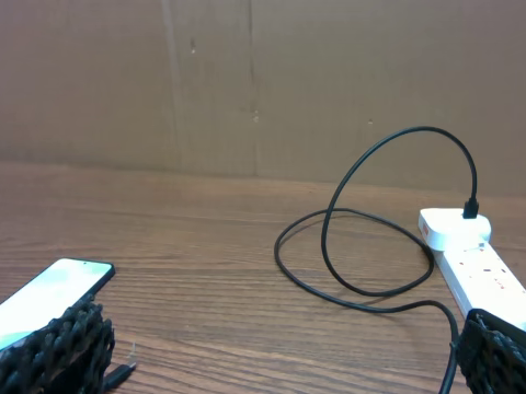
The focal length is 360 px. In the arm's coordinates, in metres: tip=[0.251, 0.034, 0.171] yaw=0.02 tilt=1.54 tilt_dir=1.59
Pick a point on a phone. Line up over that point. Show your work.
Phone: at (37, 304)
Spot straight below the gripper: below the picture
Gap right in the picture ≈ -0.248 m
Gap up in the picture ≈ 0.192 m
Picture right, in the arm's axes = (cos(yaw), sin(yaw)) = (cos(0.02), sin(0.02)) = (1.000, 0.020)
Picture up, in the arm's axes = (-sin(yaw), cos(yaw)) = (-0.020, 1.000)
Move = gap right × picture right + gap up × picture up = -0.248 × (1.000, 0.020) + 0.192 × (-0.020, 1.000) = (-0.252, 0.187) m
New position = tip + move = (0.251, 0.034) + (-0.252, 0.187) = (-0.001, 0.221) m
Length of the move = √((-0.252)² + 0.187²) = 0.314 m
Already lined up (within 0.02 m)? 0.314 ≥ 0.02, so no
